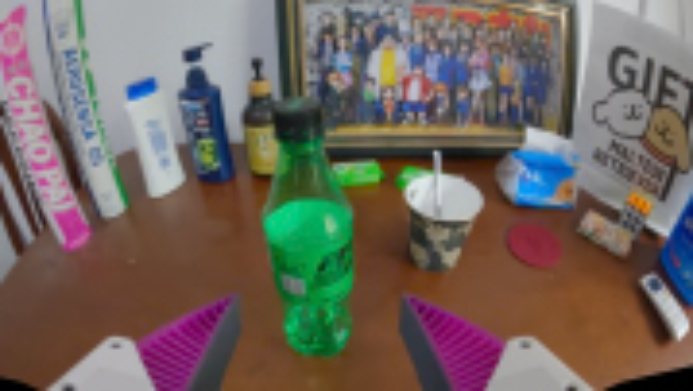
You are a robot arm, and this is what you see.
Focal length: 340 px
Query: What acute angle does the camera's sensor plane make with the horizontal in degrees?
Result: 56°
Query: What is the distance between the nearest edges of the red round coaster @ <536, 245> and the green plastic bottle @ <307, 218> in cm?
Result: 25.8 centimetres
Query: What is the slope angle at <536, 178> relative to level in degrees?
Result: 70°
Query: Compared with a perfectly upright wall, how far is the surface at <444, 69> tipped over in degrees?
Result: 12°
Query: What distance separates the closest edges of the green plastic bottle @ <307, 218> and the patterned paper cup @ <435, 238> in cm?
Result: 12.5 centimetres
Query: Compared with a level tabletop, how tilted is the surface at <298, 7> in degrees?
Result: 86°
